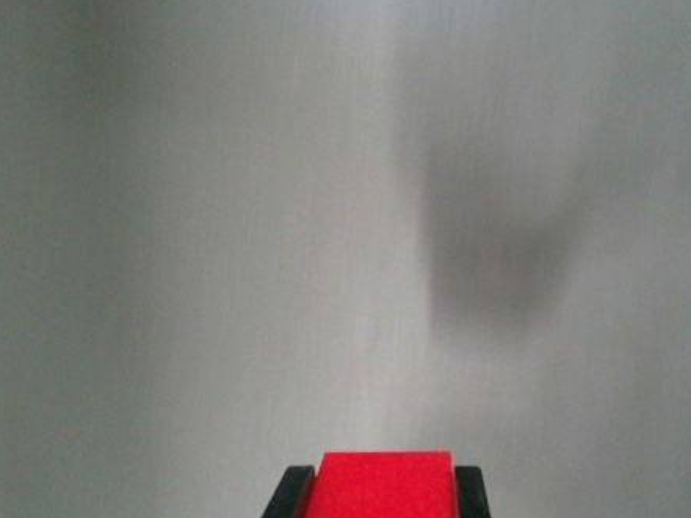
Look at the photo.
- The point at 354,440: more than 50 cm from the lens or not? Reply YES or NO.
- NO
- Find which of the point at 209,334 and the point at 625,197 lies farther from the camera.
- The point at 209,334 lies farther out.
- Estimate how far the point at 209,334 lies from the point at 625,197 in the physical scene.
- 16.5 cm
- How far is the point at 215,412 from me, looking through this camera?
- It's about 25.6 cm away.
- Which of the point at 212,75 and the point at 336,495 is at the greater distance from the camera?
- The point at 212,75 is the more distant one.
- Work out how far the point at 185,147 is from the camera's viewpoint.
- The camera is 23.4 cm from the point at 185,147.
